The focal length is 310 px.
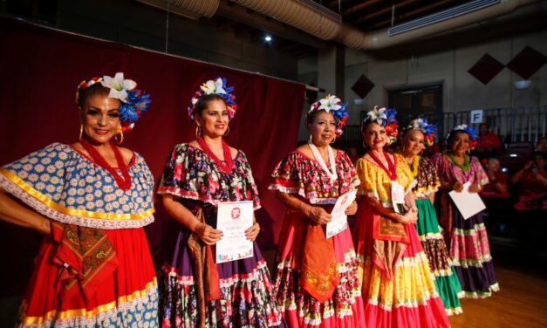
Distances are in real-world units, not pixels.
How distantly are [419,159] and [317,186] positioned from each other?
136cm

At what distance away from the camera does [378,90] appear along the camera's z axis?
9094mm

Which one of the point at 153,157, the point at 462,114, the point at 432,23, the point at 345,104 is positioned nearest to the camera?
the point at 345,104

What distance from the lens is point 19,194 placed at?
3.82ft

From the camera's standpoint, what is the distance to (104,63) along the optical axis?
8.66 ft

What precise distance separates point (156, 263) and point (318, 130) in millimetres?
2087

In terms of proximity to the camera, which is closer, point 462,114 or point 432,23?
point 432,23

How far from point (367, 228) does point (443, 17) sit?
5.04 metres

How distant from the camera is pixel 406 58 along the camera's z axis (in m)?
8.58

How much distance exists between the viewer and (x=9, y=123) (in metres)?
2.26

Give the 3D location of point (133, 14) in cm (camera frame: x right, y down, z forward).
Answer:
(-273, -292, 598)

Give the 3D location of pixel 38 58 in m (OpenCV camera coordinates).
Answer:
(-1.80, -0.81, 2.35)

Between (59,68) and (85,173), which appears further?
(59,68)

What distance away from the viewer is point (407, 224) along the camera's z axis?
2400mm

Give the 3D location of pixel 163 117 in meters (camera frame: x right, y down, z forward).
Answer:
(-1.08, -0.46, 3.01)

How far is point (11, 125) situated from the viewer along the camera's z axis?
227 centimetres

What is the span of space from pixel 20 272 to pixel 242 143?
2.28 metres

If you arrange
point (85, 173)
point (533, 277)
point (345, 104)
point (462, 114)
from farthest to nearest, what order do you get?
point (462, 114) > point (533, 277) > point (345, 104) > point (85, 173)

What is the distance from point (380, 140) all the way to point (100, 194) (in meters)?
1.96

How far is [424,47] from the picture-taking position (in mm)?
8180

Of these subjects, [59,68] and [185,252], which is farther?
[59,68]

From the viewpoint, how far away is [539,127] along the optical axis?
22.6 ft

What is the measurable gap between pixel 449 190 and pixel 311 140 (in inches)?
72.8
